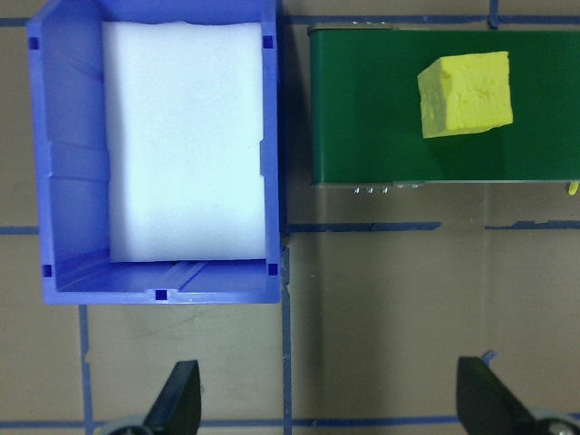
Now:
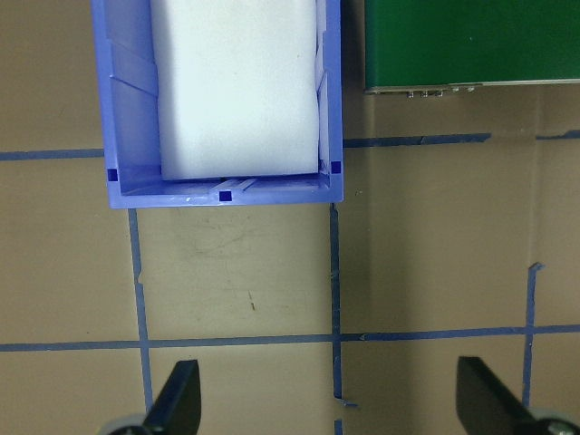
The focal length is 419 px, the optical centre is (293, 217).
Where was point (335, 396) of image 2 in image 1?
out of view
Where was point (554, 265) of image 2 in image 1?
[506, 354]
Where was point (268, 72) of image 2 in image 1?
[219, 162]
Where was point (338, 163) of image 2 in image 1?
[275, 265]
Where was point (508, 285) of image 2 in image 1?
hidden
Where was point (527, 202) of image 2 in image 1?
[478, 290]
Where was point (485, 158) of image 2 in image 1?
[435, 245]
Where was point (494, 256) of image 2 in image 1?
[446, 342]
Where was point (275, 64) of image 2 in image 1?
[226, 155]
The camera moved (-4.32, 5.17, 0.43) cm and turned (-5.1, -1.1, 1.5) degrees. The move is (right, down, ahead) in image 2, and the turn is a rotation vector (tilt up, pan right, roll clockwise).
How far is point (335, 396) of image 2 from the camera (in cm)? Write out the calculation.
In image 1: out of view, so can't triangulate
Depth by eye ≈ 51.3 cm
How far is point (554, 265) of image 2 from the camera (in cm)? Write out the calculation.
In image 1: (506, 354)
Lens distortion: small
Corrected for the turn = (506, 354) rotated by (5.1, 1.1, -1.5) degrees = (514, 309)
Shift in y = 309 - 265 = 44 px
Pixels from centre = 309 - 217 = 92 px
Depth = (focal length × move down - pixels from centre × move ahead) / shift = (419 × 5.17 - 92 × 0.43) / 44 = (2166.23 - 39.56) / 44 = 2126.67 / 44 = 48.3 cm
